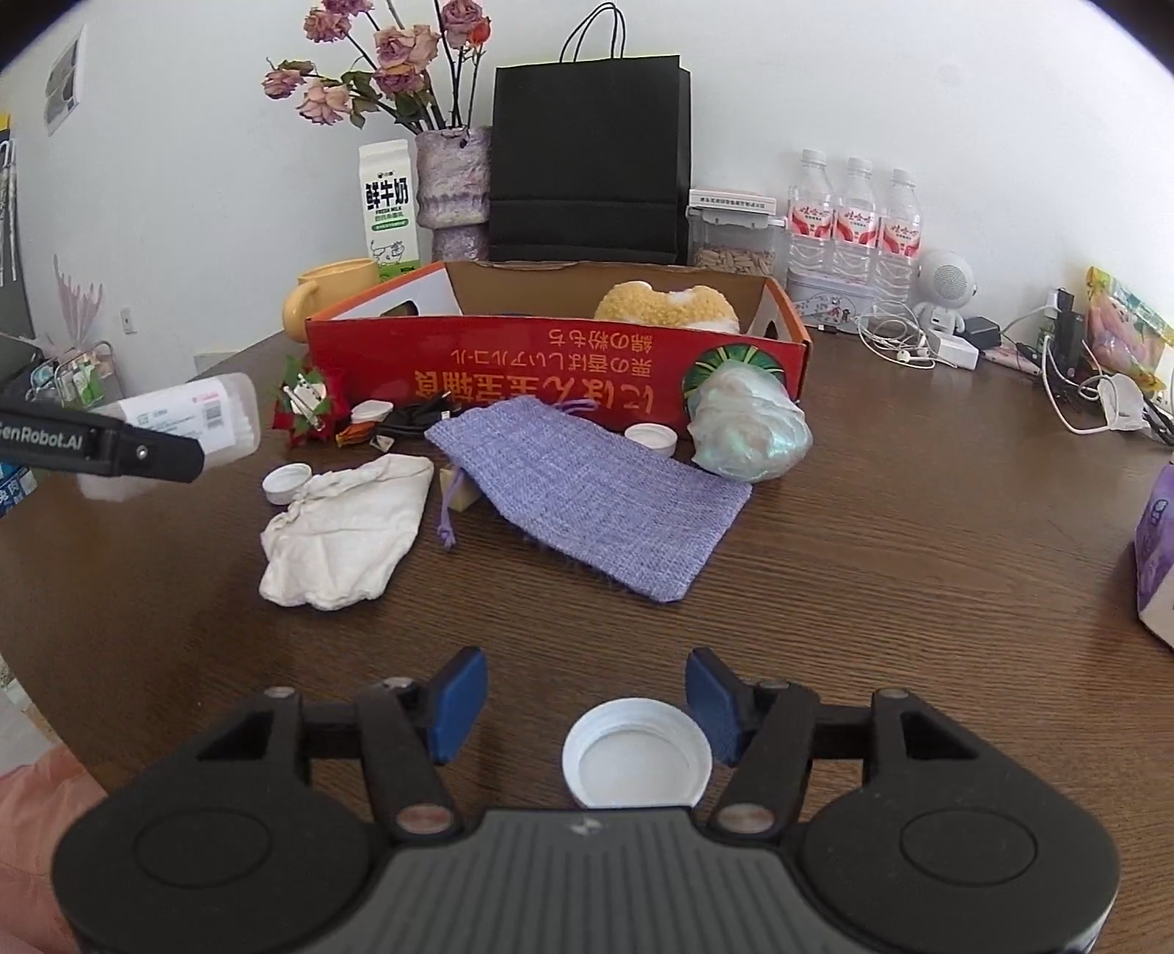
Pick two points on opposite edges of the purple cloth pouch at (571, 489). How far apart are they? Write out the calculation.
True size ≈ 14.1 cm
Opposite edges: (427, 431), (714, 547)
Size in pixels = sqrt((714 - 427)^2 + (547 - 431)^2) = 310 px
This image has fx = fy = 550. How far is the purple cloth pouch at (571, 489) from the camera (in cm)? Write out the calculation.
Distance from the camera = focal length * true size / size in pixels = 550 * 14.1 / 310 = 25.0 cm
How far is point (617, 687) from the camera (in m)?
0.180
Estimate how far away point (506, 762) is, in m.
0.157
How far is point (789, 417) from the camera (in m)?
0.245
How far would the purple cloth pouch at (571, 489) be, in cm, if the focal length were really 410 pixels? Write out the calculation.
Distance from the camera = focal length * true size / size in pixels = 410 * 14.1 / 310 = 18.6 cm
